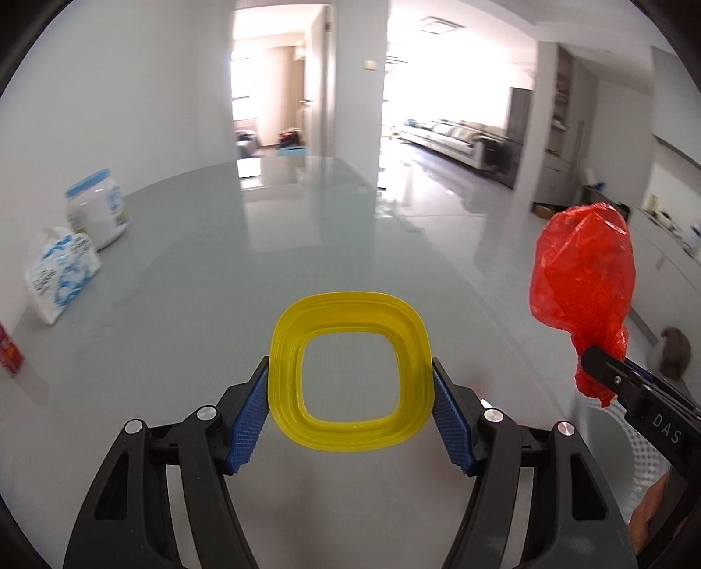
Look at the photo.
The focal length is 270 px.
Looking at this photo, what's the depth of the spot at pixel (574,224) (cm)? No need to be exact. Close to 11 cm.
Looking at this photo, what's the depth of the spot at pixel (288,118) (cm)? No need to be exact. Close to 486 cm.
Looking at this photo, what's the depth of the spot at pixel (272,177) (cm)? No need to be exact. Close to 68 cm.
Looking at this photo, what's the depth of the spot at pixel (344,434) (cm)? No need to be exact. Close to 10 cm.
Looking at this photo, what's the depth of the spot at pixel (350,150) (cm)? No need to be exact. Close to 201 cm.
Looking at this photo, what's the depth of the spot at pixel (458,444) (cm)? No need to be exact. Close to 7 cm.
